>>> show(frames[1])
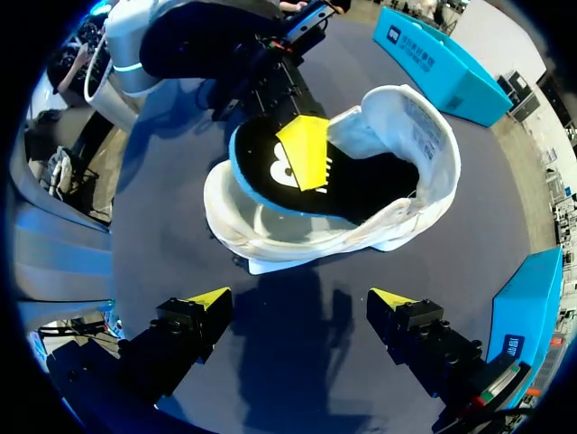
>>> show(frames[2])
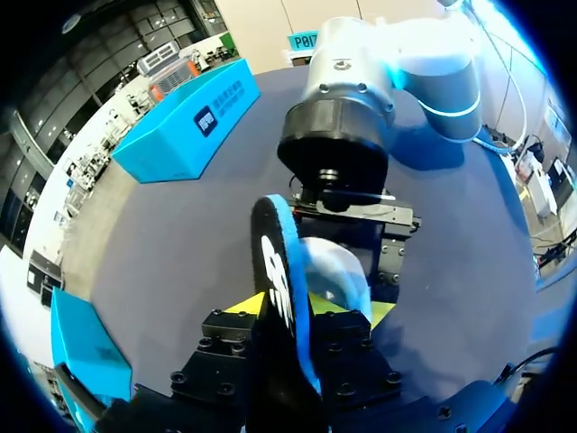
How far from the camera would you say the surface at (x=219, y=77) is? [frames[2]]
328 millimetres

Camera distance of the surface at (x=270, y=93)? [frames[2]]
489 millimetres

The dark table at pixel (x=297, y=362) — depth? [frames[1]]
174 millimetres

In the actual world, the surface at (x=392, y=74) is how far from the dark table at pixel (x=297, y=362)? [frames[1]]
561 millimetres

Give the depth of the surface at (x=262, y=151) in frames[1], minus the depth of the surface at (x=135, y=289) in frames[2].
-170 millimetres

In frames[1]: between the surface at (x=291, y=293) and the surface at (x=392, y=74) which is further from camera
the surface at (x=392, y=74)

